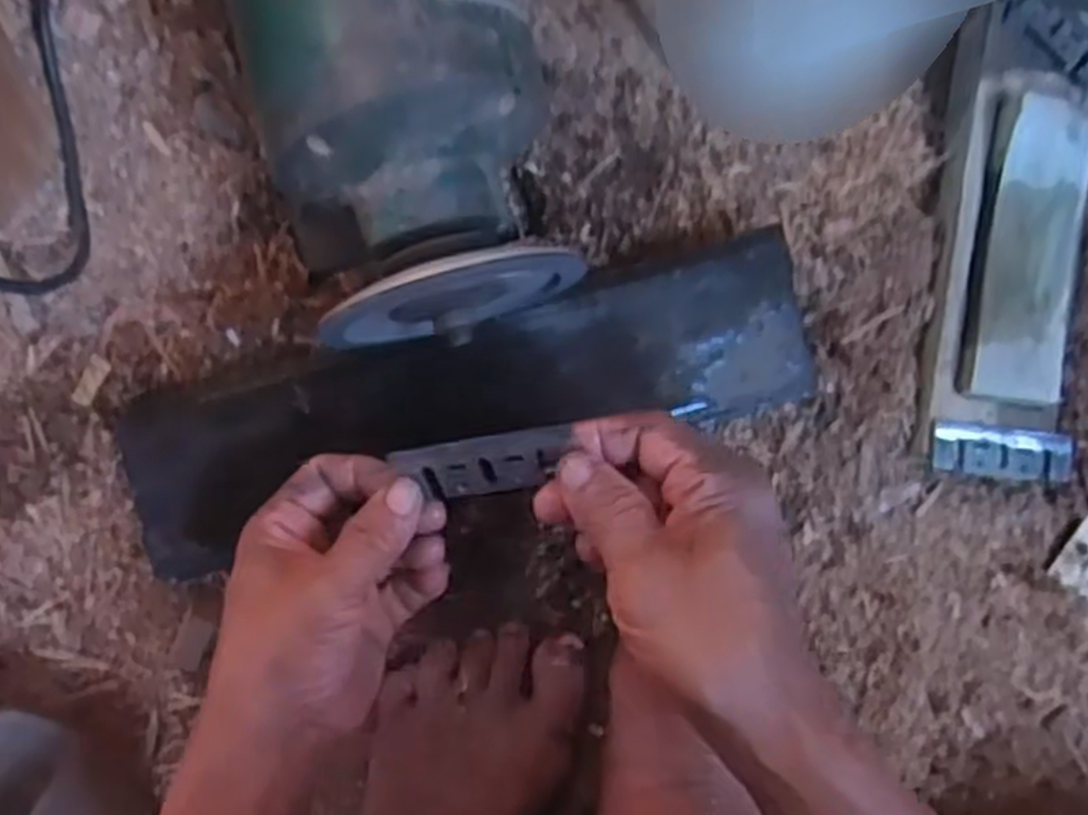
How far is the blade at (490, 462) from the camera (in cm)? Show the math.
Opposite edges: (389, 464), (573, 435)
Physical size ≈ 7.9 cm
Size in the image = √((573 - 389)² + (464 - 435)²) = 186 px
Focal length ≈ 980 px
Distance from the camera = focal length · physical size / size in the image = 980 · 7.9 / 186 = 41.6 cm
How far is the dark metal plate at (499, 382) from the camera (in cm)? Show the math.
Opposite edges: (130, 492), (800, 314)
Physical size ≈ 38.5 cm
Size in the image = √((800 - 130)² + (492 - 314)²) = 693 px
Distance from the camera = focal length · physical size / size in the image = 980 · 38.5 / 693 = 54.4 cm
